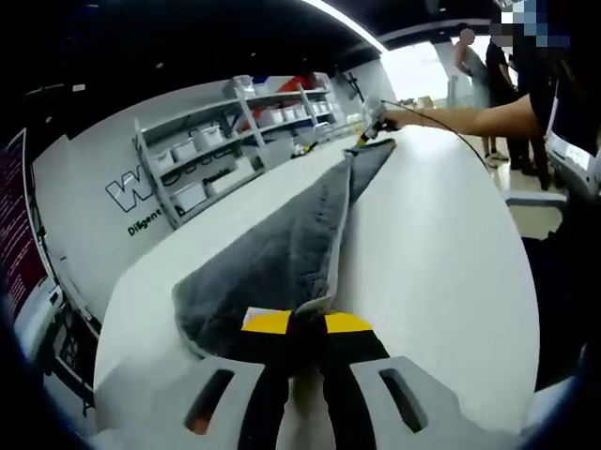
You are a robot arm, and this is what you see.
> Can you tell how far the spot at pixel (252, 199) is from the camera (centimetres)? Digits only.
66.6
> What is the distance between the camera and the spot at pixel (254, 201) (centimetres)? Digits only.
62.8
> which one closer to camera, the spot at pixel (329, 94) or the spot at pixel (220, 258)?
spot at pixel (220, 258)
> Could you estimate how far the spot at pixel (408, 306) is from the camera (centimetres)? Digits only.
11.5
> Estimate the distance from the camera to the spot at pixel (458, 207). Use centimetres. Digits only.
17.5
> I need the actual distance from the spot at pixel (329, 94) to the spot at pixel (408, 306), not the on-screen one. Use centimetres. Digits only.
569.4
